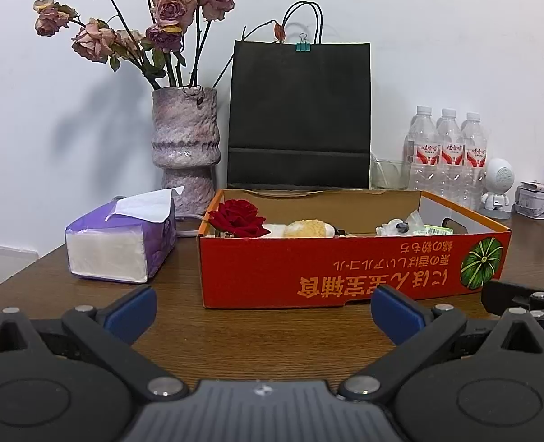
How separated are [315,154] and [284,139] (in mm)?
59

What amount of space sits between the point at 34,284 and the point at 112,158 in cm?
46.6

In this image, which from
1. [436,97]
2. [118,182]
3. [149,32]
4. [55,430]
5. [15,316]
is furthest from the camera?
[118,182]

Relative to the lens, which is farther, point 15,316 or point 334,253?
point 334,253

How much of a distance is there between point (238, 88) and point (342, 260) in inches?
15.73

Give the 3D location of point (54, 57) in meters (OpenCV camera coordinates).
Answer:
(-0.554, -0.409, 0.652)

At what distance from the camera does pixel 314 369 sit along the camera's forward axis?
0.735 ft

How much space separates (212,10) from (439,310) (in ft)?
1.797

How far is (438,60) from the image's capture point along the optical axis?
62.5 centimetres

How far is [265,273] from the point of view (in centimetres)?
29.2

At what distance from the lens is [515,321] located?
0.078 metres

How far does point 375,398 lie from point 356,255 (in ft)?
0.788

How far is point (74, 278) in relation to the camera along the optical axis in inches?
13.50

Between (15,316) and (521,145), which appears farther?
(521,145)

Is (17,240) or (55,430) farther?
(17,240)

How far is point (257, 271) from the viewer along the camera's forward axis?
0.953 feet

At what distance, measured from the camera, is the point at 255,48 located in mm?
550

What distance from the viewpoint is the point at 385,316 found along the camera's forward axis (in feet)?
0.417

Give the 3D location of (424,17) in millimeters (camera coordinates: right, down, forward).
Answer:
(348, -452, 599)

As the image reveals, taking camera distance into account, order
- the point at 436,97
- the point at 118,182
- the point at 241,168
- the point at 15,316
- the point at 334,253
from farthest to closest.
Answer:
the point at 118,182 > the point at 436,97 > the point at 241,168 > the point at 334,253 > the point at 15,316

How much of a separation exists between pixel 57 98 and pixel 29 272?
55.1 cm

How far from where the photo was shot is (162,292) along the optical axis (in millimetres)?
332

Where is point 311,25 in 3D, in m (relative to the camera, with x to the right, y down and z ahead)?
(0.084, -0.409, 0.621)
